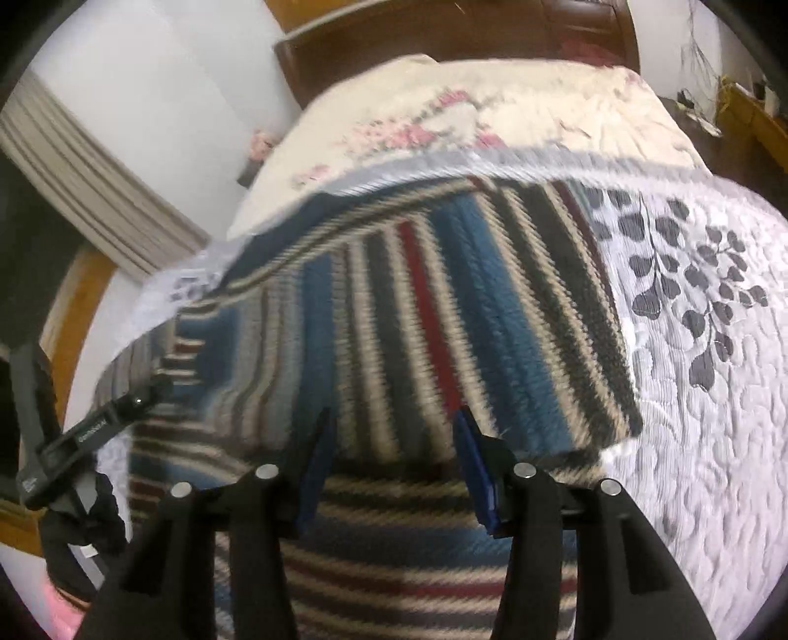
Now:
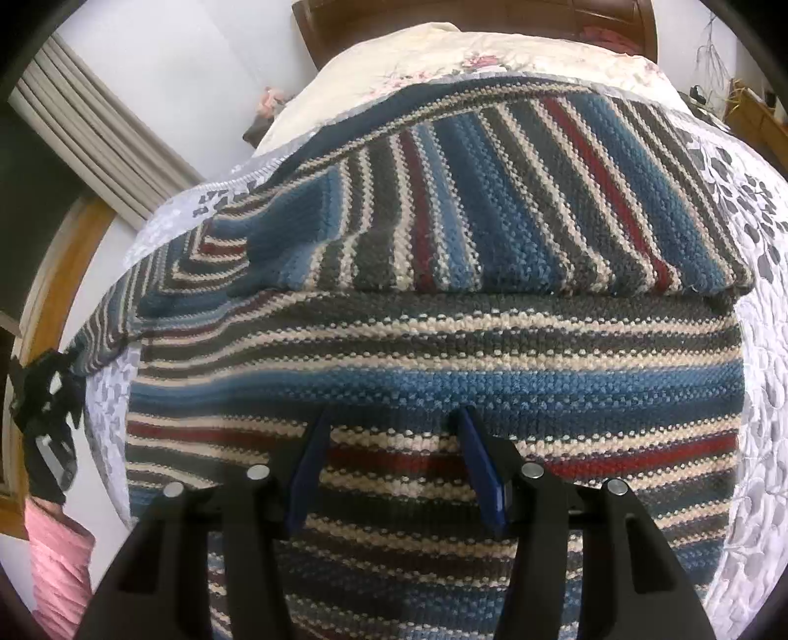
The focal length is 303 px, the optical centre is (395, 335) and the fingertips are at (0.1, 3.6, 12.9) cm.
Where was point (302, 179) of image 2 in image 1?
[233, 298]
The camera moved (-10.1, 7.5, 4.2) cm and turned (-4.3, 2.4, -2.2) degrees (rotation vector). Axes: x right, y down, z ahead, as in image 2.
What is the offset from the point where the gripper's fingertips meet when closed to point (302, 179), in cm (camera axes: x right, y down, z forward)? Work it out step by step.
Match in image 1: (233, 298)
Lens distortion: too large to triangulate
Estimated depth ≈ 24.5 cm
Right of the camera ≈ -8.7 cm
Down from the camera ≈ -14.5 cm
Offset = (right, down, depth) - fingertips = (-8.7, -14.5, 24.5) - (0.1, 3.6, 12.9) = (-8.8, -18.1, 11.6) cm
If I closed now, would that point be between the fingertips? no
